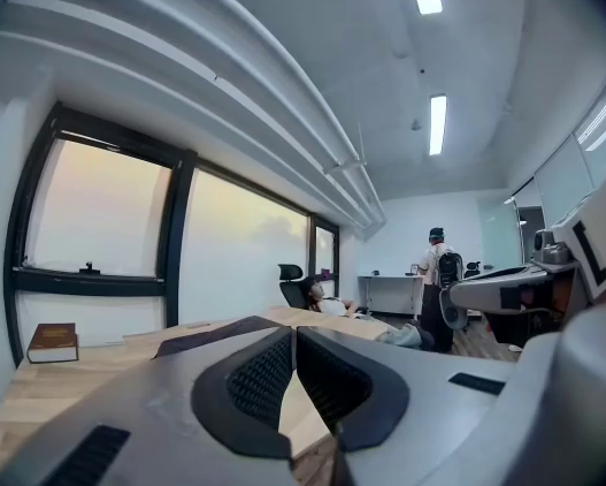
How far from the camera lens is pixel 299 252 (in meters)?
2.086

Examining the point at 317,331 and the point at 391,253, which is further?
the point at 391,253

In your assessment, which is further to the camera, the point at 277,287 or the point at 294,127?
the point at 277,287

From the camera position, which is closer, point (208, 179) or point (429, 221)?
point (208, 179)

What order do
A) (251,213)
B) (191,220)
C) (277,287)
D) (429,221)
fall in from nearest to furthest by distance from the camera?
1. (191,220)
2. (251,213)
3. (277,287)
4. (429,221)

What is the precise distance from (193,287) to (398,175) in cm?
401.0

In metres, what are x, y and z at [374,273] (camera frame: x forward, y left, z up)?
(3.046, -1.298, -0.551)

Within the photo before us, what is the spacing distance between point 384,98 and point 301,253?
224.7 centimetres

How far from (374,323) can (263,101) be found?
4.581 feet

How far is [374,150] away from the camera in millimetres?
2796

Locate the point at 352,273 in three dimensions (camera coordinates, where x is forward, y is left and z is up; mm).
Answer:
(2881, -838, -514)

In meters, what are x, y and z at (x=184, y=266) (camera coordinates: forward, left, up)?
(0.966, 0.756, -0.153)

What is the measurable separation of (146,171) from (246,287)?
43.90 inches

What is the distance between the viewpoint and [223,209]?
4.089 ft

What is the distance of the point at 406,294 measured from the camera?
2888 mm

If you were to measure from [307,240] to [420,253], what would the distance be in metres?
2.238

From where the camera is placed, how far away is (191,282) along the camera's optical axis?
993mm

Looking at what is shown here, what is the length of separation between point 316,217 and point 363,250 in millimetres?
1538

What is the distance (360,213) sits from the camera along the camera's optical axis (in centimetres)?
284.2

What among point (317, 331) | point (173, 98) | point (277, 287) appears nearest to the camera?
point (317, 331)

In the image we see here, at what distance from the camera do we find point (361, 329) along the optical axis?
2.606ft

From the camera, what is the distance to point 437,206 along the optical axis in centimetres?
293.4

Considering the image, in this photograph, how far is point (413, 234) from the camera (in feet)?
10.055
